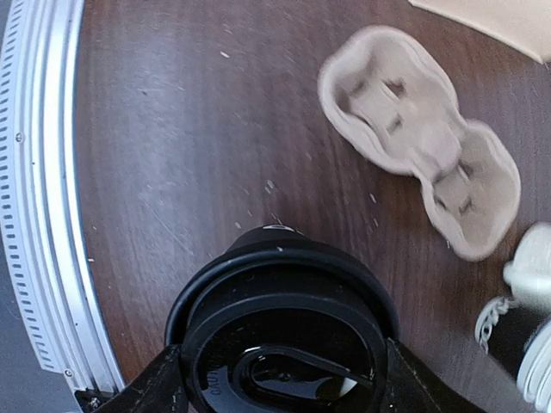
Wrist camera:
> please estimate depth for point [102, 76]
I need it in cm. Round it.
About 22 cm
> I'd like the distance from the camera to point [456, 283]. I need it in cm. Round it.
About 26 cm
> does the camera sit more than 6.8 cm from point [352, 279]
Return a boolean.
True
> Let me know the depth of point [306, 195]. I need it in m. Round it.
About 0.24 m
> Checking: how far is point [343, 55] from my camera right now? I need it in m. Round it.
About 0.19 m
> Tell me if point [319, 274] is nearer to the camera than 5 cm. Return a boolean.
False
